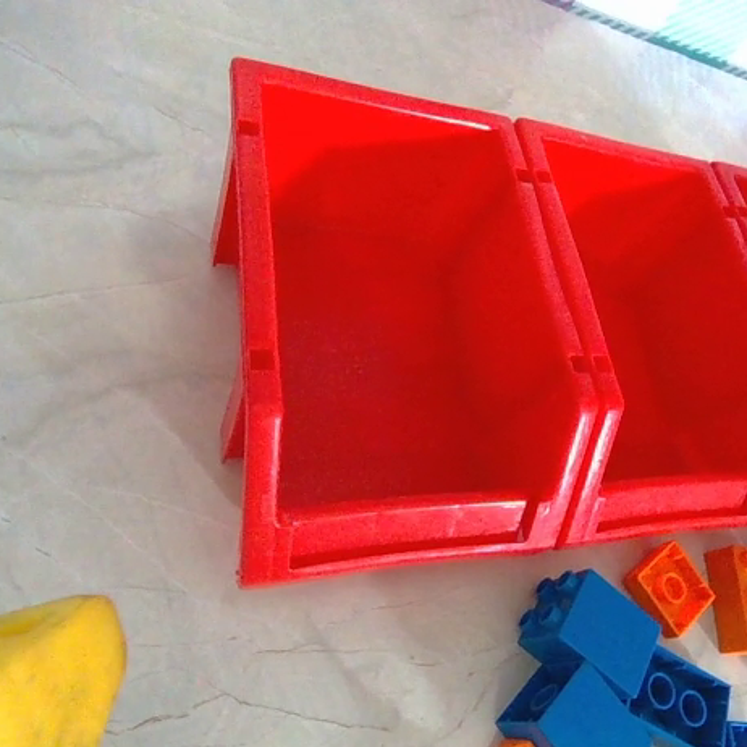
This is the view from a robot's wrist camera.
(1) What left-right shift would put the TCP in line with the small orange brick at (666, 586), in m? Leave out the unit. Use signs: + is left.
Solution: -0.107
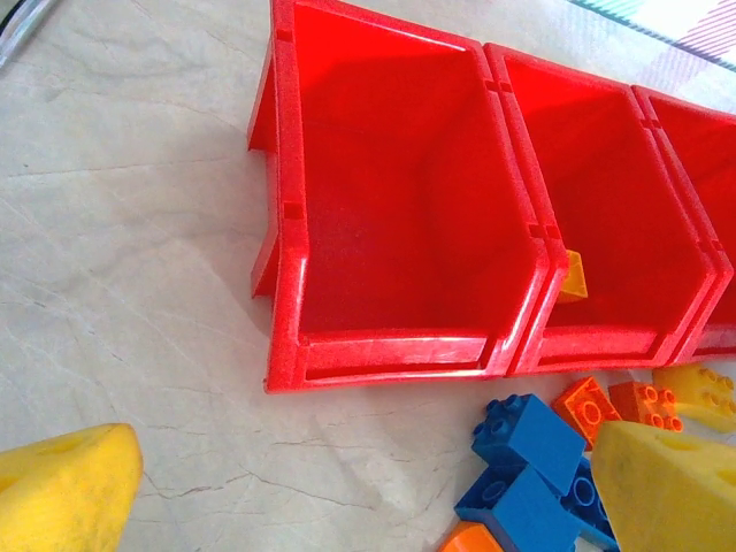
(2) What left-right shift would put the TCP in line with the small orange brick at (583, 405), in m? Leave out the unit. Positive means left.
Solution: -0.129
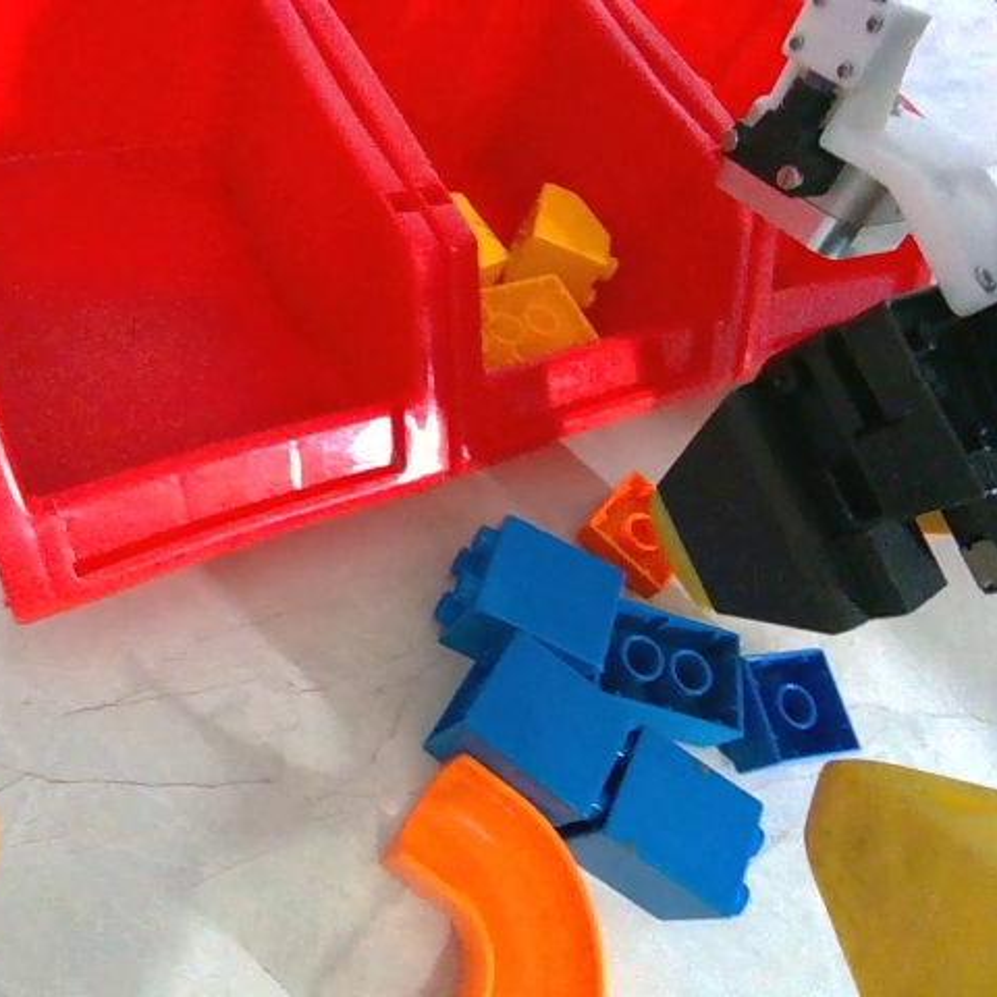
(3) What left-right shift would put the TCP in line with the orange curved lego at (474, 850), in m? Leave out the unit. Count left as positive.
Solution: -0.020
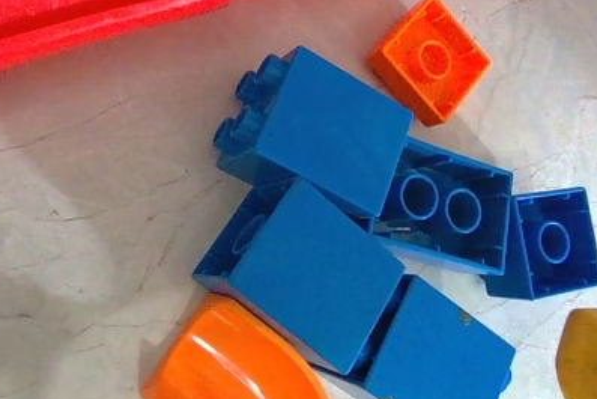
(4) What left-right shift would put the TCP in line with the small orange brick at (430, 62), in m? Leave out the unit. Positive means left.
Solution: -0.059
